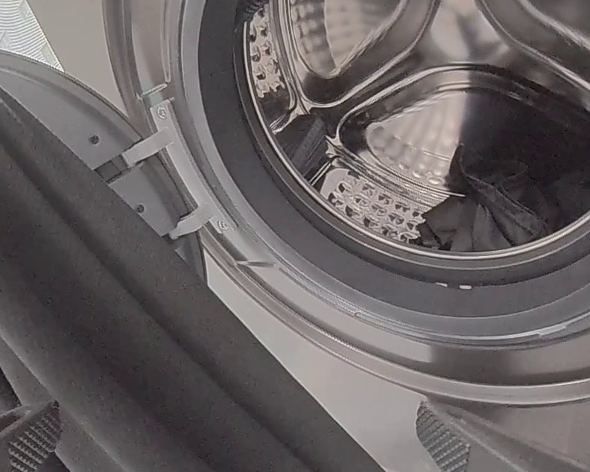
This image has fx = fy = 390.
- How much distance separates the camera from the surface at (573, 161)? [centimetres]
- approximately 42.3 centimetres
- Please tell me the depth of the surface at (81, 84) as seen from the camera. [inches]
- approximately 10.4 inches
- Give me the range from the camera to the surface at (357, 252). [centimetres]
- approximately 35.8 centimetres
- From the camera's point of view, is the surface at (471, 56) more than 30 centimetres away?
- yes
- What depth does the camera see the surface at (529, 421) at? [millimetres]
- approximately 282 millimetres
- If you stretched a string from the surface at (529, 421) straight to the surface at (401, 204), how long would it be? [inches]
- approximately 13.0 inches
